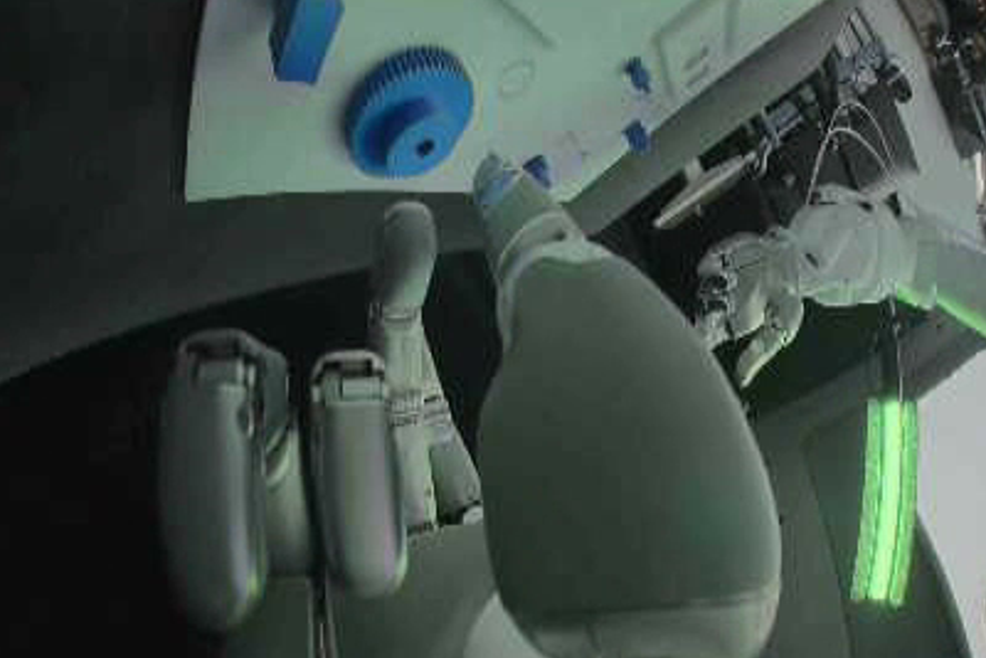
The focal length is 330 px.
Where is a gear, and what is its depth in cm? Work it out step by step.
Position in the image: (412, 109)
Endpoints: (355, 165), (458, 62)
Size in pixels = √((458 − 355)² + (165 − 62)²) = 146 px
True size ≈ 5.8 cm
Depth = focal length × true size / size in pixels = 330 × 5.8 / 146 = 13.1 cm
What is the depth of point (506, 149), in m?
0.225
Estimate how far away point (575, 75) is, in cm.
18.2
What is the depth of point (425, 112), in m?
0.123
